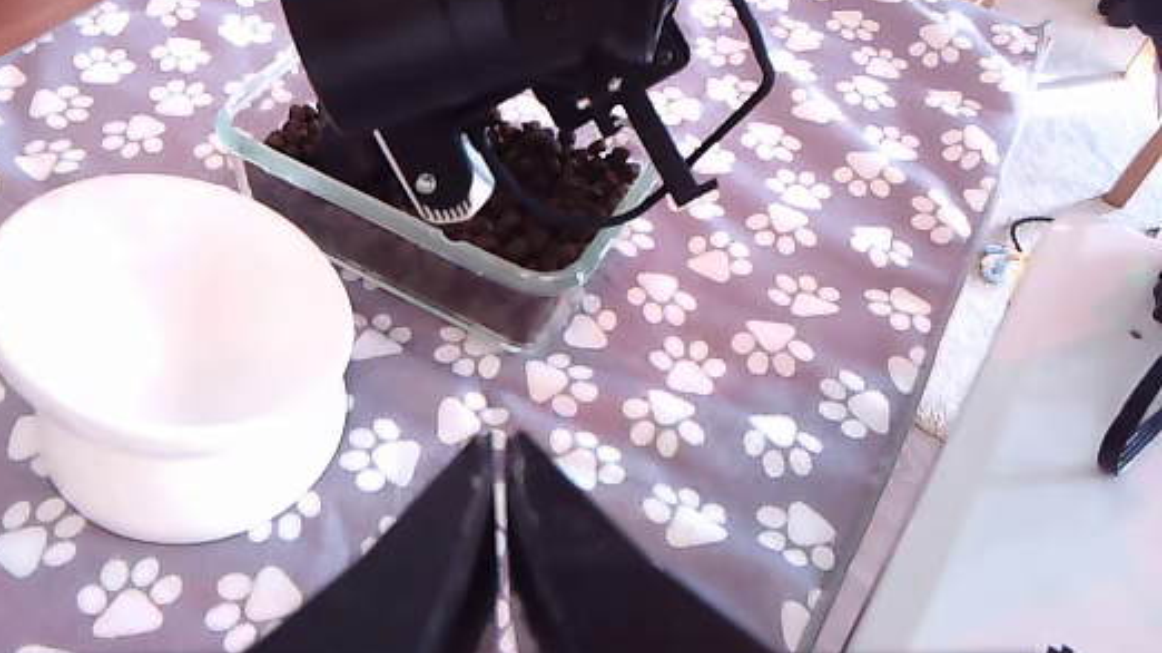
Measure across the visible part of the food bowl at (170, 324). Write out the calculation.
True size ≈ 14.5 cm
Opposite edges: (97, 179), (264, 519)
Apparent size = √((264 - 97)² + (519 - 179)²) = 379 px
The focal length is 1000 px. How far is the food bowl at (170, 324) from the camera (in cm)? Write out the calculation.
Distance = focal length · true size / apparent size = 1000 · 14.5 / 379 = 38.3 cm
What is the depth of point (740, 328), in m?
0.469
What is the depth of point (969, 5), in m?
0.677
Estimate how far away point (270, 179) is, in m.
0.447
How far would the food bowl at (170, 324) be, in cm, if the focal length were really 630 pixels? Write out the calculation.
Distance = focal length · true size / apparent size = 630 · 14.5 / 379 = 24.1 cm
